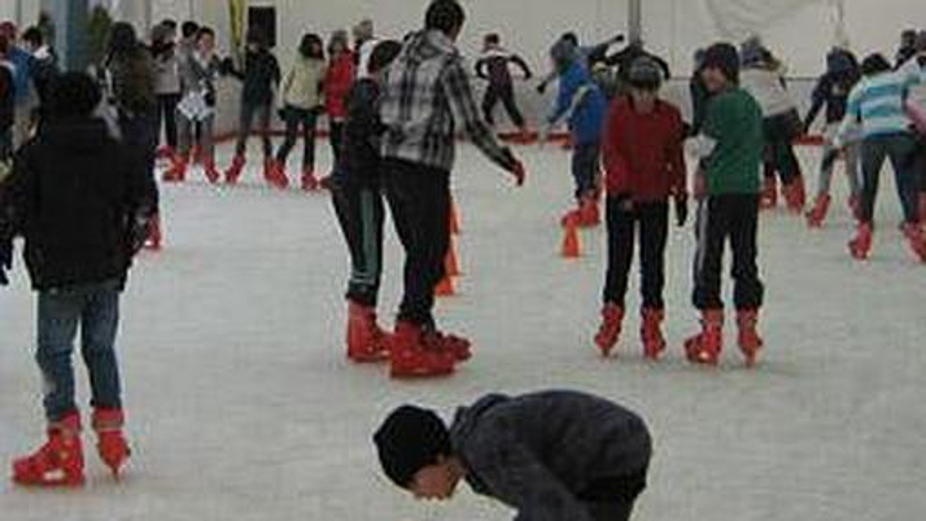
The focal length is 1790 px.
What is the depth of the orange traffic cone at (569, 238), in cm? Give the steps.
Edges: (573, 218), (569, 259)
Actual size ≈ 30.2 cm
Size in pixels = sqrt((573 - 569)^2 + (259 - 218)^2) = 41 px
Depth = focal length * actual size / size in pixels = 1790 * 30.2 / 41 = 1318.5 cm
